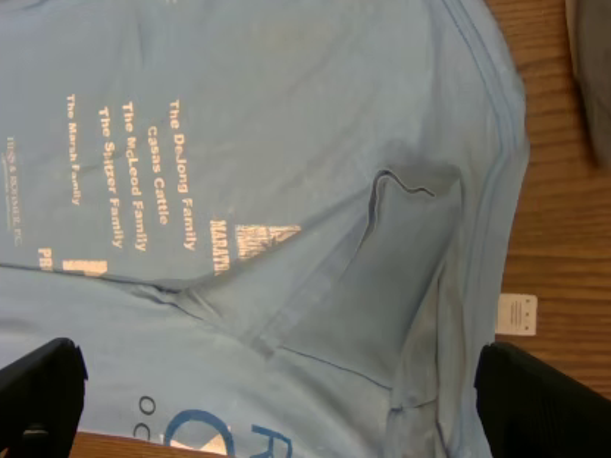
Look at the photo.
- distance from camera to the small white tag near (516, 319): 303mm
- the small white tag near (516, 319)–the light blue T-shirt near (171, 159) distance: 261mm
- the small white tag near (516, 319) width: 22mm
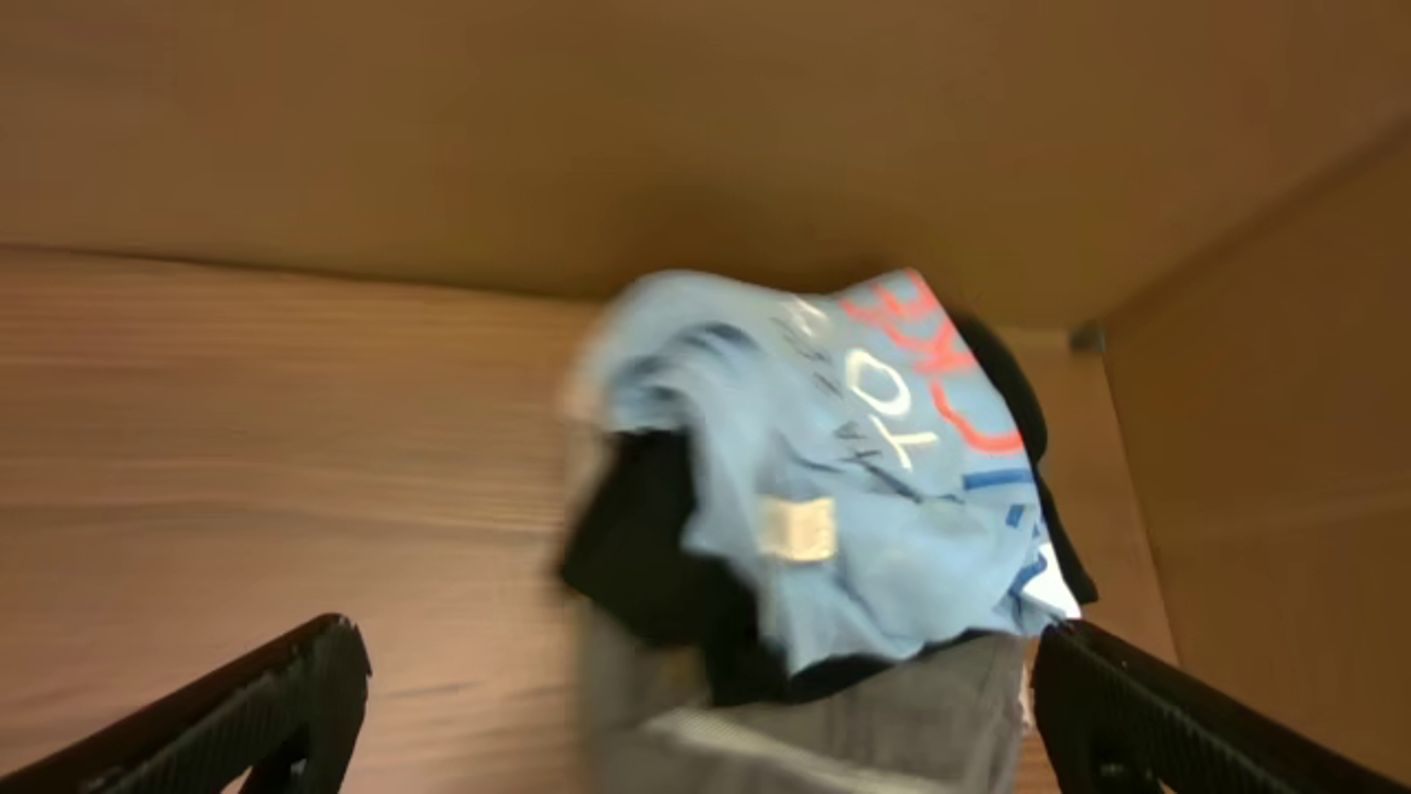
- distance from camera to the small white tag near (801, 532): 302mm
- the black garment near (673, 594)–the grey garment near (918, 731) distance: 156mm
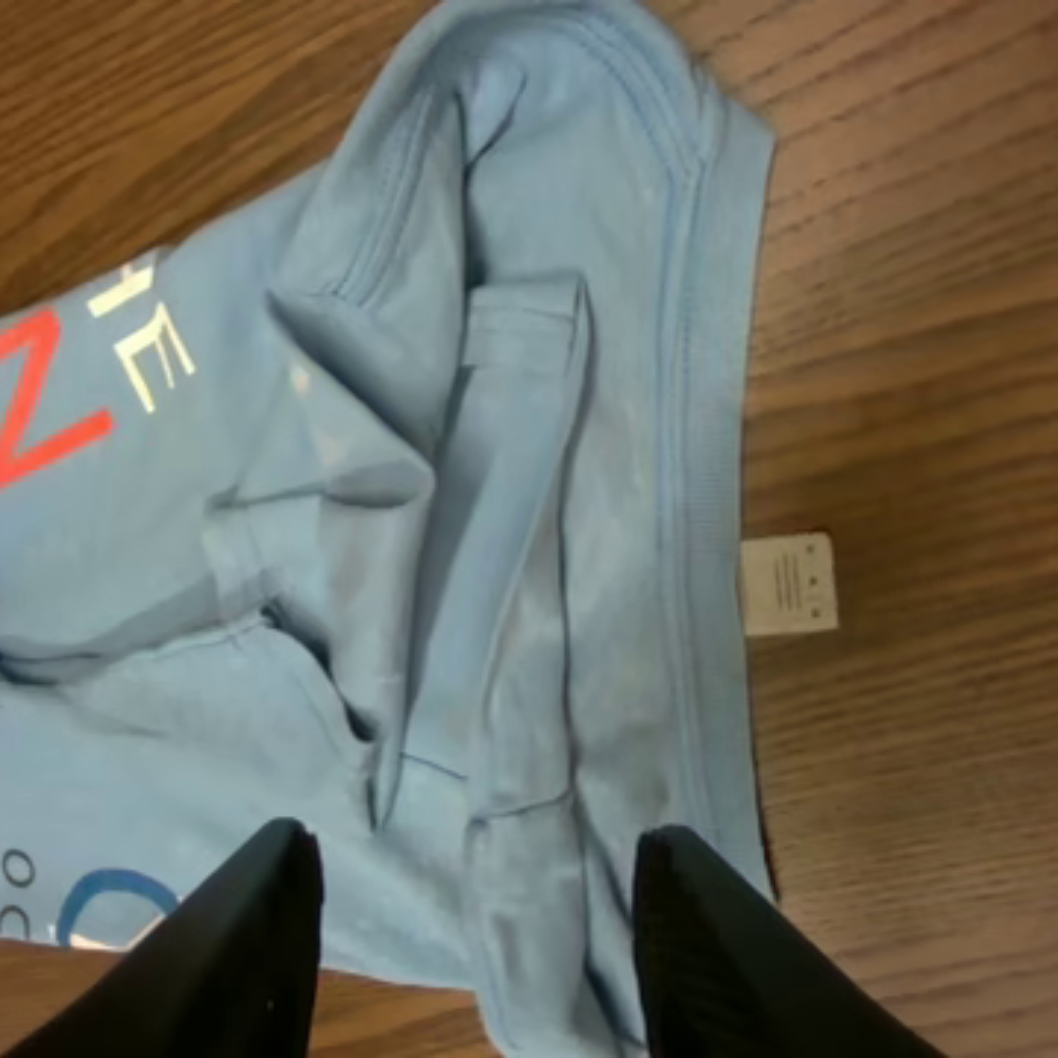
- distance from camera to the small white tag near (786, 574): 254mm
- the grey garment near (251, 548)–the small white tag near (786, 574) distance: 151mm
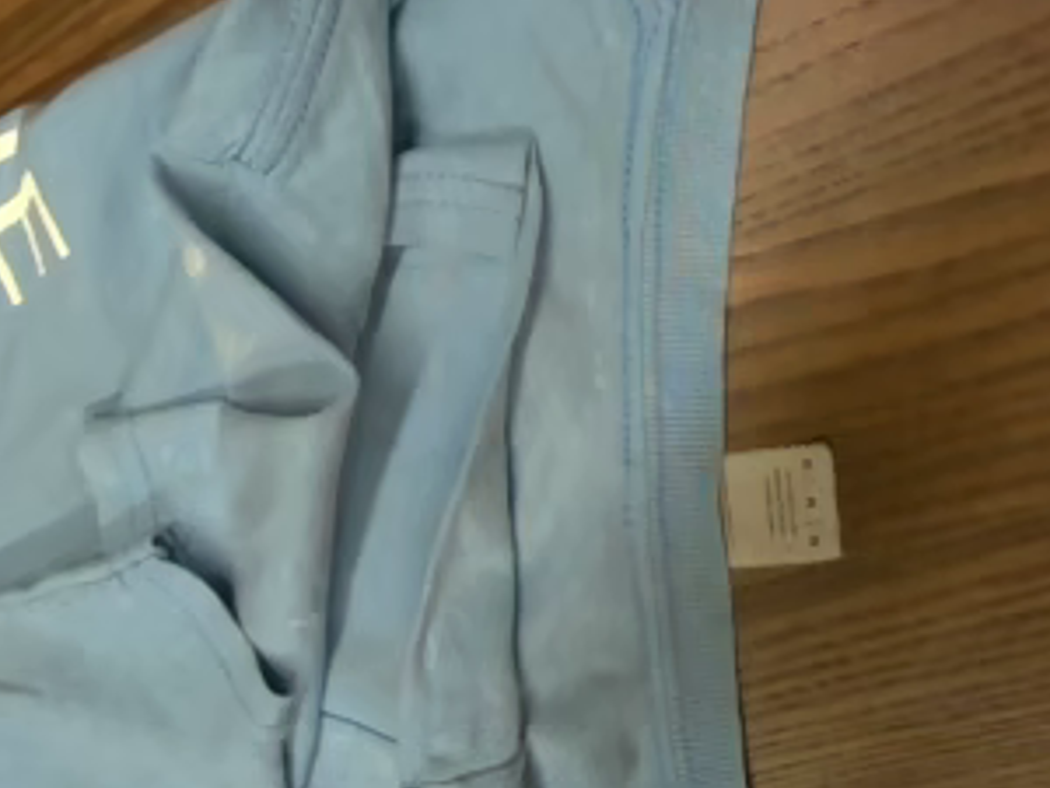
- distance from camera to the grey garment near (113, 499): 283mm
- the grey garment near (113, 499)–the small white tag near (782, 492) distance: 159mm
